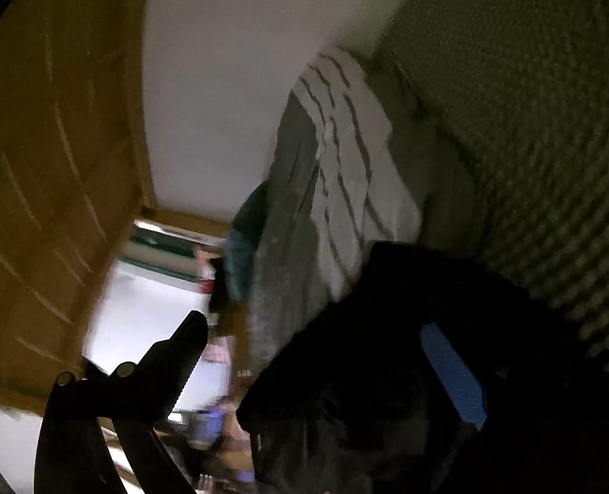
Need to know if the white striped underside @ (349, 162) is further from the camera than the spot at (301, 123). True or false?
false
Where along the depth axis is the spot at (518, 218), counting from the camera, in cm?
14.3 cm
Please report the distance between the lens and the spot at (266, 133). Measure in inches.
36.1 in
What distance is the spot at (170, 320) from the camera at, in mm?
2146 mm
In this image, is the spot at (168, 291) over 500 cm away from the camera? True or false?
false
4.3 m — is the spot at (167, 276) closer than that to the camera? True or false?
true
